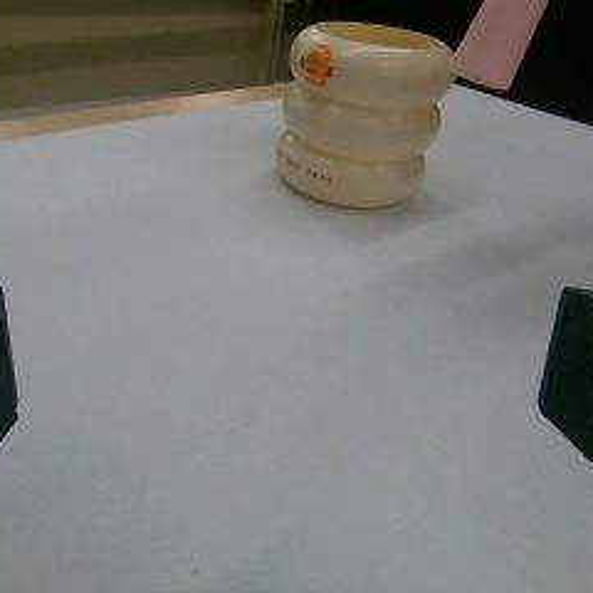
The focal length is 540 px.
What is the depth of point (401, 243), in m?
0.324
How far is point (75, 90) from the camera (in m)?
1.571
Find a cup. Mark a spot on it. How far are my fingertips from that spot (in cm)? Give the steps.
Where the fingertips would meet: pixel (267, 306), depth ≈ 11.2 cm
Cup: pixel (364, 114), depth ≈ 31.9 cm
Ahead = object depth - fingertip depth = 31.9 - 11.2 = 20.7 cm
Right of the fingertips ≈ 7.6 cm
Down from the fingertips ≈ -11.0 cm
Distance = √(ahead² + right² + down²) = √(20.7² + 7.6² + (-11.0)²) = 24.6 cm
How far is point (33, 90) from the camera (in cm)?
150.6
